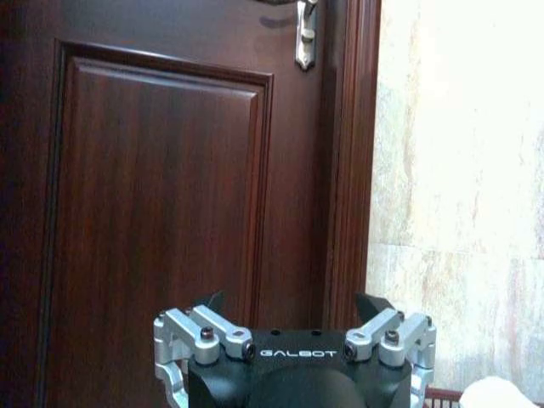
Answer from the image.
**Question:** How far from the surface at [63, 72] is the surface at [107, 263] (inches)? A rough figure will do.
**Answer:** 11 inches

**Question:** Check whether the distance from the camera to the surface at [170, 176] is below 13 inches. (yes/no)
**Answer:** no

**Question:** Report the depth value at the surface at [517, 385]. Measure in inches. A rough figure will do.
**Answer:** 23 inches

**Question:** How far is the surface at [95, 222] to the surface at [19, 331] (inches)? A rough figure will do.
**Answer:** 8 inches

**Question:** I want to know how far the surface at [170, 176] is from the surface at [517, 385]. Measure in inches. A rough figure will do.
**Answer:** 31 inches

